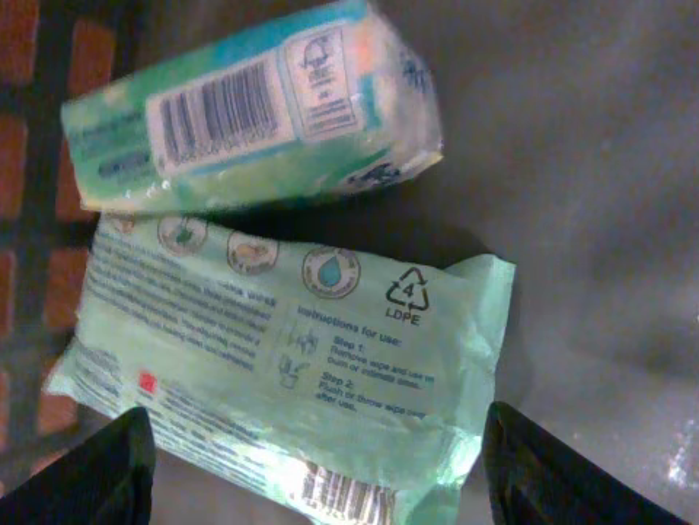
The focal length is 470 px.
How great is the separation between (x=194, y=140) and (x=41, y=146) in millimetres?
68

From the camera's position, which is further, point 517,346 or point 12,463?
point 12,463

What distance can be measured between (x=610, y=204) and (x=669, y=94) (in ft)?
0.082

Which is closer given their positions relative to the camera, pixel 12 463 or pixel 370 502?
pixel 370 502

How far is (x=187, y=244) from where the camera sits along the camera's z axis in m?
0.112

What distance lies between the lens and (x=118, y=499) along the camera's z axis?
3.10 inches

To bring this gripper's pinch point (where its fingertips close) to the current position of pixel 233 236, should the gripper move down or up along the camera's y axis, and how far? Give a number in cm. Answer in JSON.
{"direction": "up", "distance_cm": 4.0}

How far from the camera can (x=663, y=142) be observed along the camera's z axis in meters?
0.104

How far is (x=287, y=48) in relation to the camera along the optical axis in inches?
3.17

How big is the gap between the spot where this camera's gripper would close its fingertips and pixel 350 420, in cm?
1.0

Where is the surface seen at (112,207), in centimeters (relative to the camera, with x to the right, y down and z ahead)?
(-5.4, -1.2, 10.5)

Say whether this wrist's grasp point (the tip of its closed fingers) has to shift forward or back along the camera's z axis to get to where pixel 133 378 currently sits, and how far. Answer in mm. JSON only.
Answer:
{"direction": "forward", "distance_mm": 26}

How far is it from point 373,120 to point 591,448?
0.093 metres

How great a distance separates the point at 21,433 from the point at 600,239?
0.175 meters

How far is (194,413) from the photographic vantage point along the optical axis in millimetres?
113

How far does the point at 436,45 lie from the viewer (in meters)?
0.120

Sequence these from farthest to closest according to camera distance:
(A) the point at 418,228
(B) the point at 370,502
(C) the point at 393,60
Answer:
(A) the point at 418,228
(B) the point at 370,502
(C) the point at 393,60

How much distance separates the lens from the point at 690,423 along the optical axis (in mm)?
107

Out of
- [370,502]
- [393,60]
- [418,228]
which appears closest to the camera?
[393,60]

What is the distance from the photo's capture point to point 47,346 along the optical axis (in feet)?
0.469

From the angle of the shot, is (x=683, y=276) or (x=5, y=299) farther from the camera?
(x=5, y=299)

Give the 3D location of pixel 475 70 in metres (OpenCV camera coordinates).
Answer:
(0.031, -0.047, 0.118)

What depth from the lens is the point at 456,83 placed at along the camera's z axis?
11.9cm

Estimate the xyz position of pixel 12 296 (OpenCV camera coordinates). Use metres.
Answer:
(-0.098, 0.010, 0.130)

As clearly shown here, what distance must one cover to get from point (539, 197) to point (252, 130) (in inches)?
2.74

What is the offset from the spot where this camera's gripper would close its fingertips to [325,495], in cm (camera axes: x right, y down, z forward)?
(0.1, 1.8, 1.1)

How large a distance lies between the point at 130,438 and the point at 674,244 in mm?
117
